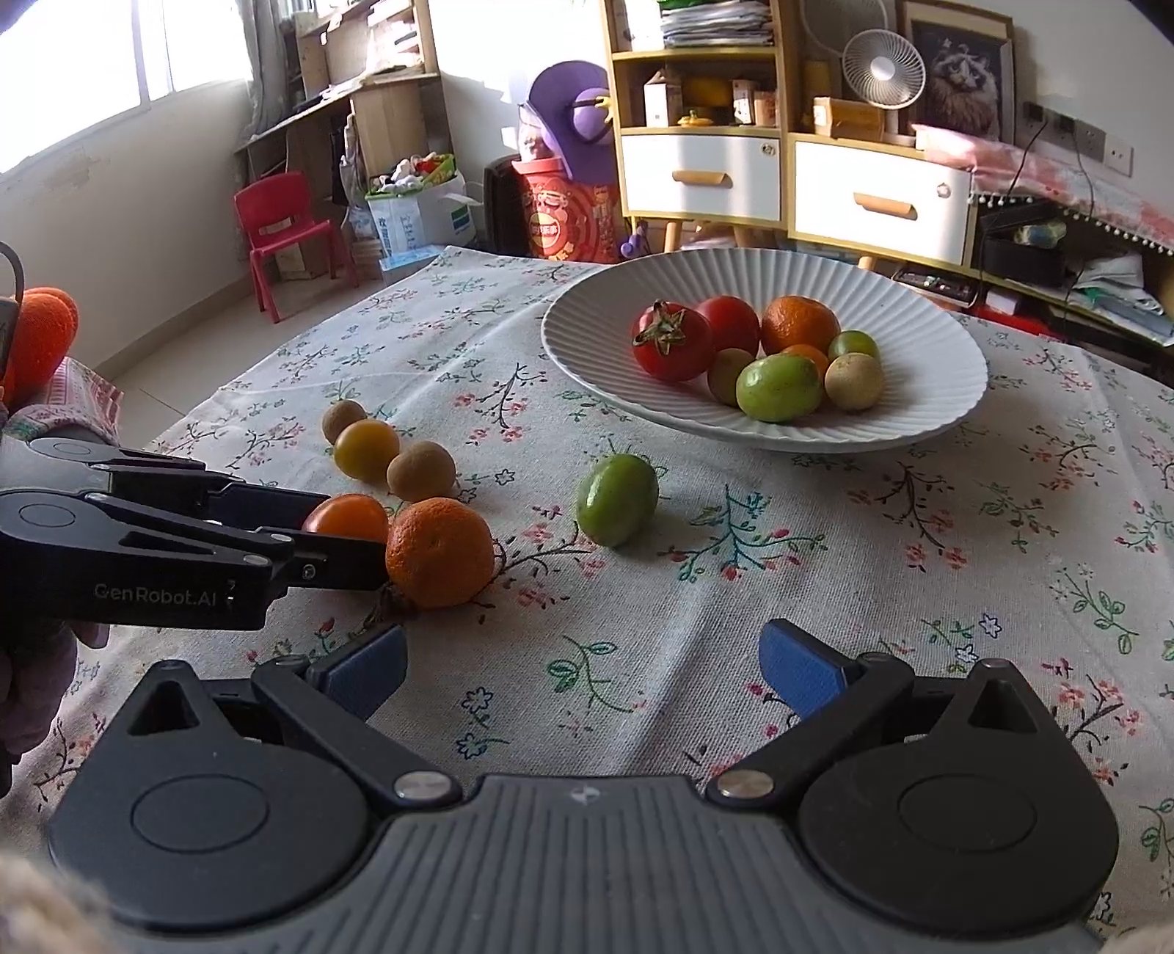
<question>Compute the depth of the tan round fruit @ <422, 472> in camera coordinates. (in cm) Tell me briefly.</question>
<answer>21.0 centimeters, roughly.</answer>
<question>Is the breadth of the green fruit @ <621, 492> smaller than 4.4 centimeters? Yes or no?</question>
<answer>Yes</answer>
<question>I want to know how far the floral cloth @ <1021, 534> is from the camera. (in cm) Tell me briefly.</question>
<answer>Roughly 15.8 centimeters.</answer>
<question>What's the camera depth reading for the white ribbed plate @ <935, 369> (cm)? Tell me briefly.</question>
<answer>About 20.3 centimeters from the camera.</answer>
